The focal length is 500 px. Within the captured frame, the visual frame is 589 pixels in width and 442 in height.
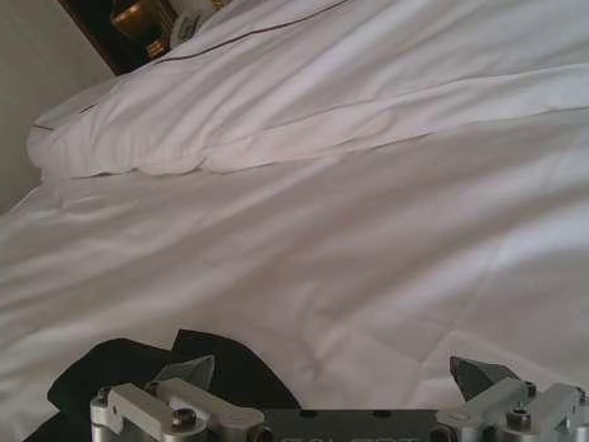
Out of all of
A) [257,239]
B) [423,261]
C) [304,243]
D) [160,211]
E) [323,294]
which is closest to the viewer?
[423,261]

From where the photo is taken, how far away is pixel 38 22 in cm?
319.0

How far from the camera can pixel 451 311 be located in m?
0.30

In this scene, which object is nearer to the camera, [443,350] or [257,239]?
[443,350]

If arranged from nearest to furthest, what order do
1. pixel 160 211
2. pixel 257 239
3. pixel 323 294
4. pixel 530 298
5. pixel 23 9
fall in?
pixel 530 298, pixel 323 294, pixel 257 239, pixel 160 211, pixel 23 9

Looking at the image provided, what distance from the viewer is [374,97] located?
1.586 feet

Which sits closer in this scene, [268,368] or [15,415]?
[268,368]

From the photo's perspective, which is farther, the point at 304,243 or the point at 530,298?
the point at 304,243

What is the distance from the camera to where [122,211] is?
31.05 inches

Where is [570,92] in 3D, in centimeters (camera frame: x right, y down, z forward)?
(20.1, -9.3, 36.3)

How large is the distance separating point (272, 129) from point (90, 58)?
3.23 m

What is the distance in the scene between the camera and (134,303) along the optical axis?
533 mm

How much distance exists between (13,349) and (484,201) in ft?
1.82

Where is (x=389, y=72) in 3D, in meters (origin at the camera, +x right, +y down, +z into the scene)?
(0.090, -0.140, 0.479)

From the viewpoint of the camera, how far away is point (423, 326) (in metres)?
0.30

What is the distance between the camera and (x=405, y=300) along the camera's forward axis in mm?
325

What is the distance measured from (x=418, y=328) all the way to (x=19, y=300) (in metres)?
0.61

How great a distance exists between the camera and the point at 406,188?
1.351 feet

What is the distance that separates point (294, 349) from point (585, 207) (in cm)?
21.0

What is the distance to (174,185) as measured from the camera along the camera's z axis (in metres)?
0.78

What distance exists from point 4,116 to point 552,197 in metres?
3.45

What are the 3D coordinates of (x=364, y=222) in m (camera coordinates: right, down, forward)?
(0.058, 0.002, 0.414)

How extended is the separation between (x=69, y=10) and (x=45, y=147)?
2.41 m
